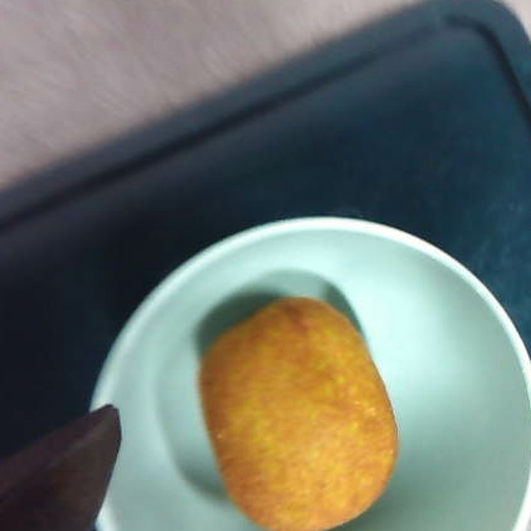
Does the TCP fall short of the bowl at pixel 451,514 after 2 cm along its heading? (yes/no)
Yes

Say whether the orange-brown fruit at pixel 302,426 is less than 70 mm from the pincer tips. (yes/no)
Yes

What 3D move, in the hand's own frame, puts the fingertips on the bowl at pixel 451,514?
Right: 38 mm / down: 64 mm / forward: 41 mm

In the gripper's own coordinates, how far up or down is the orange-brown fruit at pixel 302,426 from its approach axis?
Down: 27 mm

